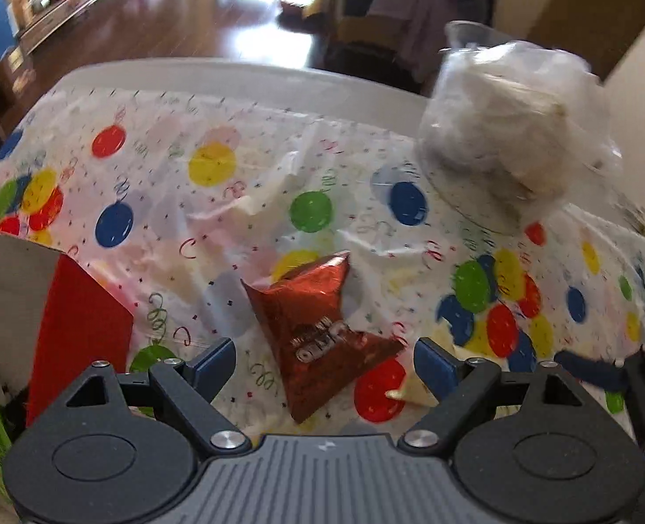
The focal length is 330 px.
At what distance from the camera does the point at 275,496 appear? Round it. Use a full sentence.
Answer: Relative to the camera, the point at 275,496 sits at a depth of 4 centimeters.
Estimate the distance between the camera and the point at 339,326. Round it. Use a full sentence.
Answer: The point at 339,326 has a depth from the camera of 19 centimeters.
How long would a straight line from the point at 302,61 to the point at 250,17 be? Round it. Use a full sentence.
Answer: Measured point to point, the point at 302,61 and the point at 250,17 are 76 centimeters apart.
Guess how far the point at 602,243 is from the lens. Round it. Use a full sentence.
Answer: The camera's distance to the point at 602,243 comes out to 38 centimeters.
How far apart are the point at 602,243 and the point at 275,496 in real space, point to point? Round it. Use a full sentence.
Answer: The vector from the point at 602,243 to the point at 275,496 has a length of 56 centimeters.
